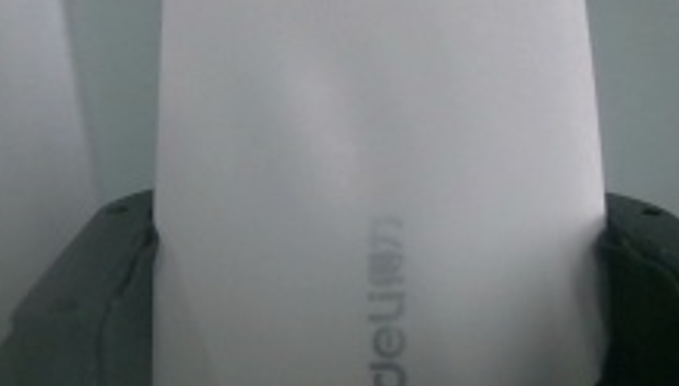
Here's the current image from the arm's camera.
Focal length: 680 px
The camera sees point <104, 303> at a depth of 64 mm.
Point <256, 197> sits 77 mm from the camera.
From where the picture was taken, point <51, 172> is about 152 mm away.
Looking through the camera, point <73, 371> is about 60 mm away.
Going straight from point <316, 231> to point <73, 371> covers 29 mm.
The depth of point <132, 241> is 75 mm.
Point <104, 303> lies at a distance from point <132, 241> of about 12 mm.
